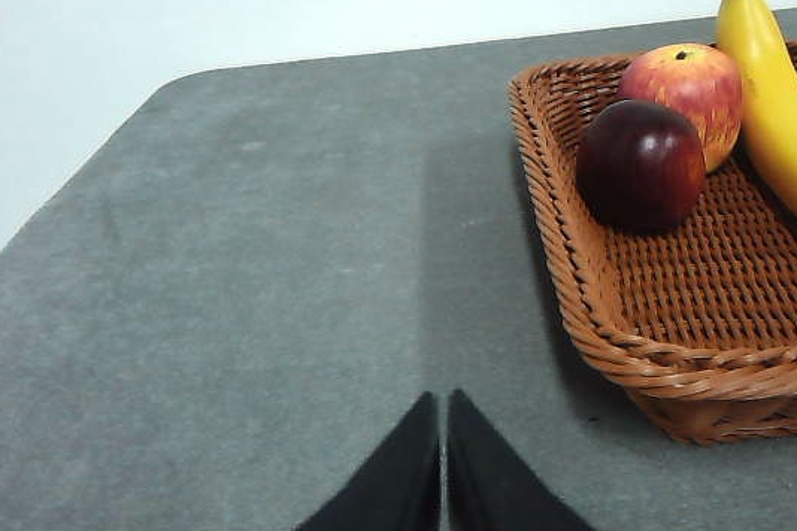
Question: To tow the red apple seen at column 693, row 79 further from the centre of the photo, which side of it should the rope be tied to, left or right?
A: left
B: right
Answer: B

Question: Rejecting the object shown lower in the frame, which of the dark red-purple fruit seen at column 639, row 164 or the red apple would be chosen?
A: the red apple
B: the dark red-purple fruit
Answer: A

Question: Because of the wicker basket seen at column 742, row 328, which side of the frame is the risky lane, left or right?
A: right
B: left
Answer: A

